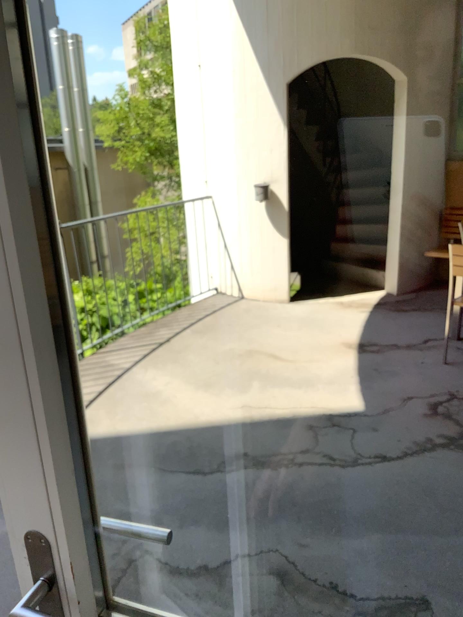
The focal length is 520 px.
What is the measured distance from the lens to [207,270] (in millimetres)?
1090

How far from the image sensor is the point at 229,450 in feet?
5.67

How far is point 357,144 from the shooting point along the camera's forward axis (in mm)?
890

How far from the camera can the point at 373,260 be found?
3.68 ft

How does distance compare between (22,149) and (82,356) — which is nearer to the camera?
(22,149)

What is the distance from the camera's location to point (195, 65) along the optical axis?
0.97m

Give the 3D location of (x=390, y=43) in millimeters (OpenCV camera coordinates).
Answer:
(457, -738, 1483)

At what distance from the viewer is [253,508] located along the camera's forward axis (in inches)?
83.8

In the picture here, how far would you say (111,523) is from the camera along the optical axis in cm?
149

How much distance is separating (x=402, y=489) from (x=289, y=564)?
813 mm

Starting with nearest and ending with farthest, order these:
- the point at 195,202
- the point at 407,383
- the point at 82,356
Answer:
the point at 195,202
the point at 407,383
the point at 82,356

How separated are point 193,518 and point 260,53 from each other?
1.86m

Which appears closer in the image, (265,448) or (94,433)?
(94,433)

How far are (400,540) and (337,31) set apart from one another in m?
2.04

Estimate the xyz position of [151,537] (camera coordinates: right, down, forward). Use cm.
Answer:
(-23, 69, 151)

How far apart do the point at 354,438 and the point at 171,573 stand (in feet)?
3.67

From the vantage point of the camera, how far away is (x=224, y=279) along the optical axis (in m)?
1.13

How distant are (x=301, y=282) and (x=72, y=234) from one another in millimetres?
1171

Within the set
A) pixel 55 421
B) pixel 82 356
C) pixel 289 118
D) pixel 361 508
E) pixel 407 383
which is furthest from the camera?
pixel 289 118

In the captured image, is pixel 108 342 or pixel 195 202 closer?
pixel 195 202

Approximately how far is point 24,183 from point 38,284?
0.12m

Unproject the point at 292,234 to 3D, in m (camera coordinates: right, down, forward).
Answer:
(0.27, -0.30, 2.29)

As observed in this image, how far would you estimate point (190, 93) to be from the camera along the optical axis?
98cm
